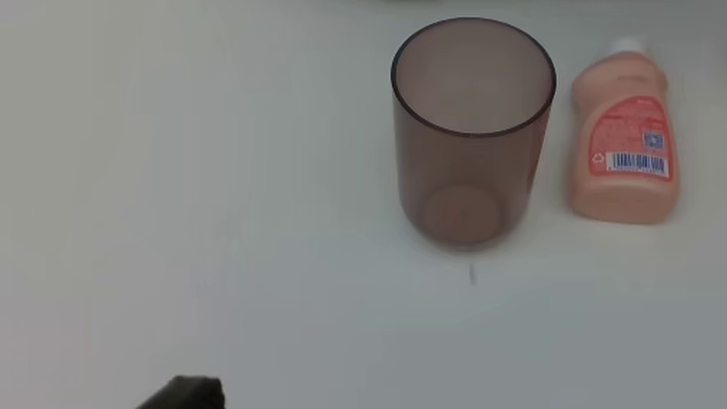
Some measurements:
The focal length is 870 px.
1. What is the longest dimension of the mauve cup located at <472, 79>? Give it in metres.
Best guess, 0.107 metres.
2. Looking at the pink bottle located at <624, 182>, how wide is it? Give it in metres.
Close to 0.046 metres.
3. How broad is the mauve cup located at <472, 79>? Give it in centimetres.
6.2 centimetres
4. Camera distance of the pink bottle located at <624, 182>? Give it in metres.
Roughly 0.414 metres.
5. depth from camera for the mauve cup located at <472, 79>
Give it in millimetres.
Depth: 376 millimetres.
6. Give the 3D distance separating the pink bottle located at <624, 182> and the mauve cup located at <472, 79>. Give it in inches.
3.7 inches
